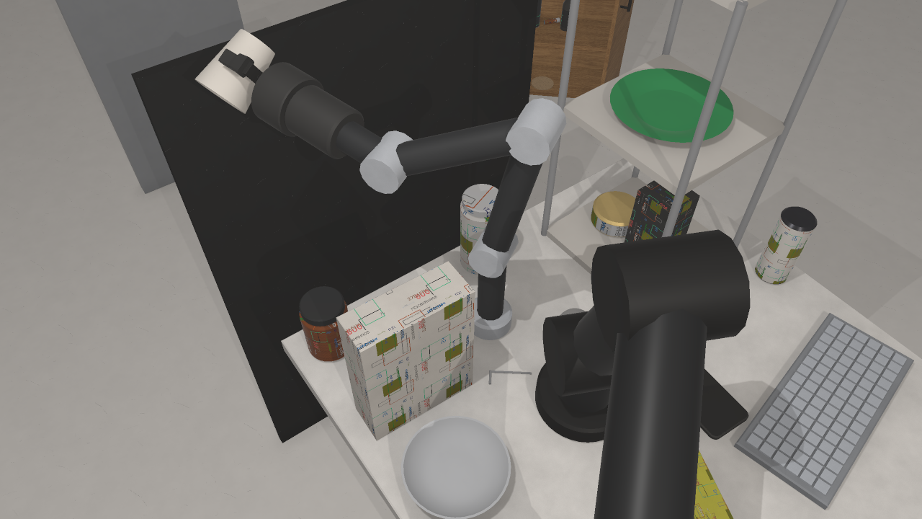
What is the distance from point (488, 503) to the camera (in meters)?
0.90

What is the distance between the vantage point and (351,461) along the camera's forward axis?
6.205 ft

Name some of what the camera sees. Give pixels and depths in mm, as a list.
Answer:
- plate (668,104): 1023 mm
- bowl (456,467): 946 mm

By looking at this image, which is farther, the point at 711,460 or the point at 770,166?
the point at 770,166

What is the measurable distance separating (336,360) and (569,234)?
44.9cm

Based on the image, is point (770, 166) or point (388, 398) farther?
point (770, 166)

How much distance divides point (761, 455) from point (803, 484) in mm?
60

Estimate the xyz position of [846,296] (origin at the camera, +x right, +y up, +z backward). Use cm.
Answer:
(123.3, -11.9, -226.5)

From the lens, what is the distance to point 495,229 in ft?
3.00

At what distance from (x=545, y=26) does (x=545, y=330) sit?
2197mm

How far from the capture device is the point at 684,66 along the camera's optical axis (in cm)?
109.3

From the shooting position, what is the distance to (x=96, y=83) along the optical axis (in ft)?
7.25

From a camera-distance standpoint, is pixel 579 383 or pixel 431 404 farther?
pixel 431 404

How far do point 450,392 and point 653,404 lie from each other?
0.47 meters

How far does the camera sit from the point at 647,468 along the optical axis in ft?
1.84

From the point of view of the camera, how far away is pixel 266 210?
1.36 m

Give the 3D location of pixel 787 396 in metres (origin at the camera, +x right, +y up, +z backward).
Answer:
(0.464, -0.194, -1.004)

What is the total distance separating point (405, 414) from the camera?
974mm
